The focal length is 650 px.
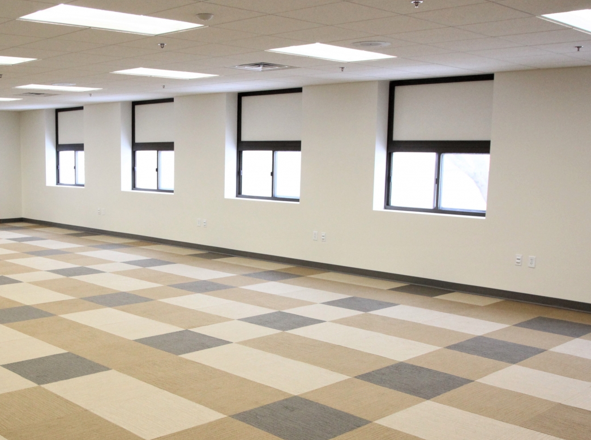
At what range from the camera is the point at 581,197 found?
7686 millimetres

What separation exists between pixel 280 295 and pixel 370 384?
339 centimetres

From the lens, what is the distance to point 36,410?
14.5 feet

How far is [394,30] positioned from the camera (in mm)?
5747

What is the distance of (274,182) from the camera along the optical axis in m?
11.4

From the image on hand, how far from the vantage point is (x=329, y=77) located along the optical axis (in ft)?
30.0

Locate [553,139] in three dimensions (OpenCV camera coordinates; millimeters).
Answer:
(3063, -949, 7872)

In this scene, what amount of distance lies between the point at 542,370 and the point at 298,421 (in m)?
2.42

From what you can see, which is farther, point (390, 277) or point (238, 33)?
point (390, 277)

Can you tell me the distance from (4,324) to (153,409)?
9.87 feet

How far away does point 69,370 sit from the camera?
5280 millimetres

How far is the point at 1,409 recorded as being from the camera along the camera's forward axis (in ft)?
14.6

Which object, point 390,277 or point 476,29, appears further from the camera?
point 390,277

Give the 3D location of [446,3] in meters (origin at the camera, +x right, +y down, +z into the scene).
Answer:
(1.07, -1.53, 4.73)

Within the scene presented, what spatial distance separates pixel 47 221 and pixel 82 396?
12528 mm

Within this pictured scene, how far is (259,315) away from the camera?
729cm

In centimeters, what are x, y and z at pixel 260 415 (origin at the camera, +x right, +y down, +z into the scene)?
(-24, 135, 443)

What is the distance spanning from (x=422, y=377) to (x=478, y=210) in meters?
4.15

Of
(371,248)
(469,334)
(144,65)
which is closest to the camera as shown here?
(469,334)

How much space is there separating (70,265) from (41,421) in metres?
6.44

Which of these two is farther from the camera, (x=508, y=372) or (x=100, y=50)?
(x=100, y=50)

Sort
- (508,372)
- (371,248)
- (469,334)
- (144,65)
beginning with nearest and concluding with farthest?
1. (508,372)
2. (469,334)
3. (144,65)
4. (371,248)

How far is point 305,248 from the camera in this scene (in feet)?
34.7
